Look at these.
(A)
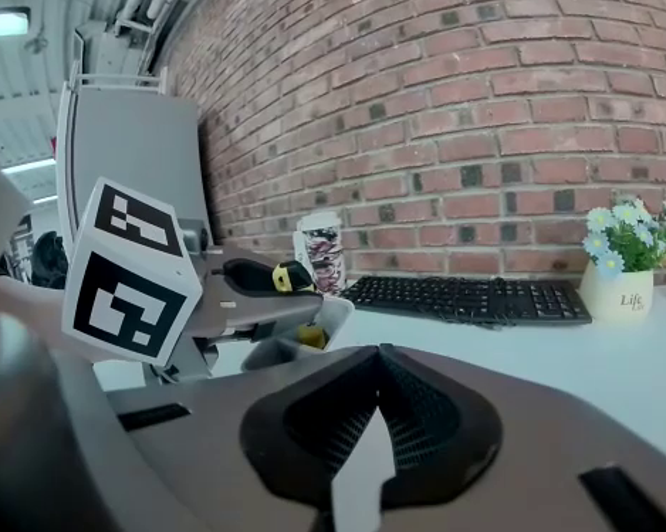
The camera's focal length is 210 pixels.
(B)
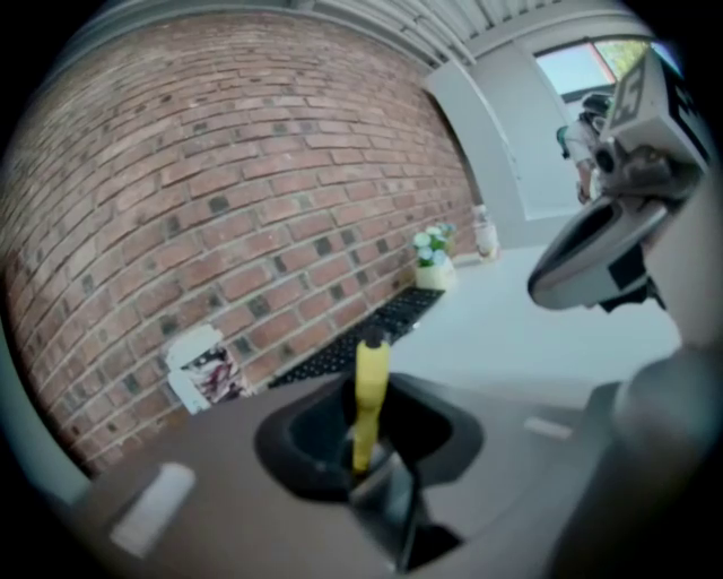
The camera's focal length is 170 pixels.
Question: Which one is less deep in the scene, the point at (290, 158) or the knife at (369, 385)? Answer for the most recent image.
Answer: The knife at (369, 385)

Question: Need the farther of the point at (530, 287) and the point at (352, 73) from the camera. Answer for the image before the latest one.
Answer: The point at (352, 73)

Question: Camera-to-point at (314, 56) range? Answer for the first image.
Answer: 416 mm

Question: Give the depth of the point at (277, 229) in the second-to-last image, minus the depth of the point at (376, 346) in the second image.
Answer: 619 mm

